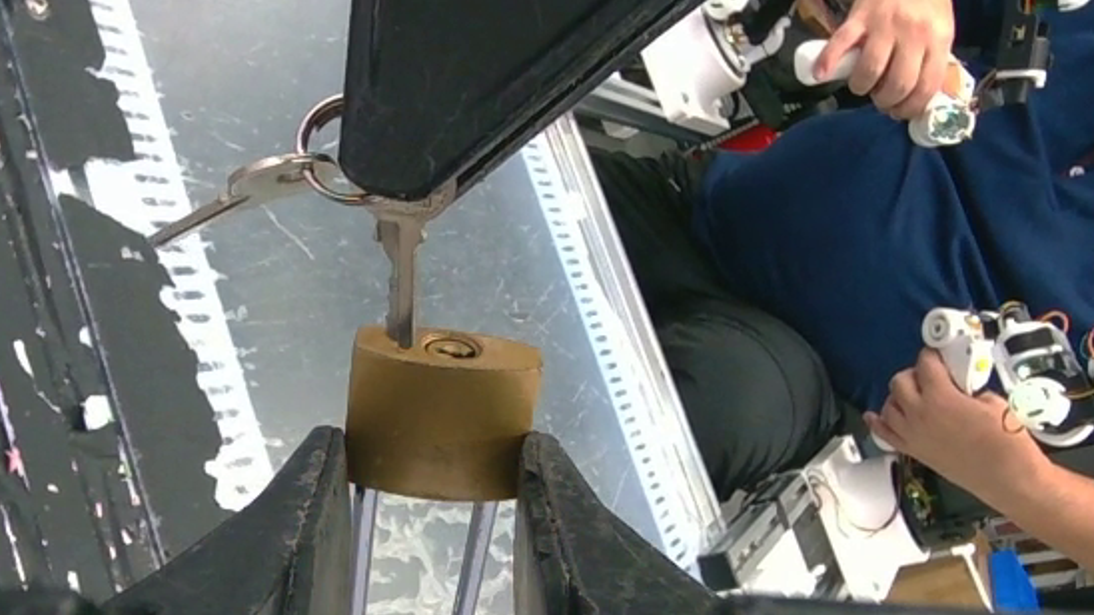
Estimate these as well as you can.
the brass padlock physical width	1.1 inches
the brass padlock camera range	5.2 inches
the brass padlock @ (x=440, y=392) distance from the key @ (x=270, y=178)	1.6 inches
